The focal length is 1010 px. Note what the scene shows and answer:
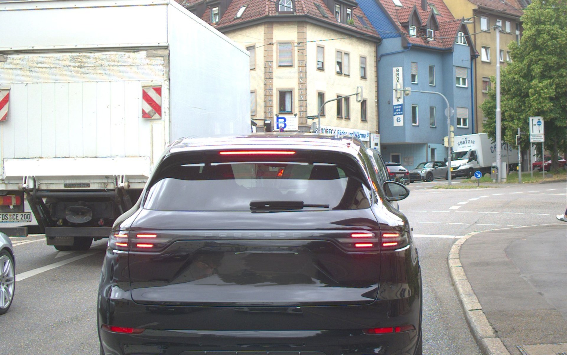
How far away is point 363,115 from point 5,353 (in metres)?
68.4

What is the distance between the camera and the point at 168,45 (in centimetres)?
1317

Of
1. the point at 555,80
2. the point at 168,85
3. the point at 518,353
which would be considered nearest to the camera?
the point at 518,353

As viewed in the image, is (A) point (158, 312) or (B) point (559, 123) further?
(B) point (559, 123)

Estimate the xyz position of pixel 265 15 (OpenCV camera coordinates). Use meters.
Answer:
(-1.13, -10.79, 69.63)

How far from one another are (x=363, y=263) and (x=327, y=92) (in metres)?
65.7

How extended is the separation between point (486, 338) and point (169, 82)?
6.45 meters

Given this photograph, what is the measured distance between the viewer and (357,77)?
245 feet

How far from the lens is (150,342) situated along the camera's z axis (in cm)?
566

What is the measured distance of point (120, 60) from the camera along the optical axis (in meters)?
13.3

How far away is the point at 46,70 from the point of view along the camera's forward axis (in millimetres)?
13388

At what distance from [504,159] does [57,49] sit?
220 feet

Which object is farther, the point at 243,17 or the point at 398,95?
the point at 398,95

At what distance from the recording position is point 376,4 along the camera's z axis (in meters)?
79.4

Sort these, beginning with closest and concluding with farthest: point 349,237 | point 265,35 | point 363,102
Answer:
point 349,237, point 265,35, point 363,102

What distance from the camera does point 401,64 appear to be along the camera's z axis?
7820 cm

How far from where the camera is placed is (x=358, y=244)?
5595mm

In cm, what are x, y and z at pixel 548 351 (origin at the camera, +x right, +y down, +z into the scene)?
(194, 128, 735)

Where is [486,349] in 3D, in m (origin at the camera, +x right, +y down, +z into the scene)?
(1.59, 1.35, 7.86)

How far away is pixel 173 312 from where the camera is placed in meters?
5.56

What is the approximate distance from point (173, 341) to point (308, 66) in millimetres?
64065

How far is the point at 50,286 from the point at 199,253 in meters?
6.55

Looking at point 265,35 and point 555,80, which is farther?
point 265,35
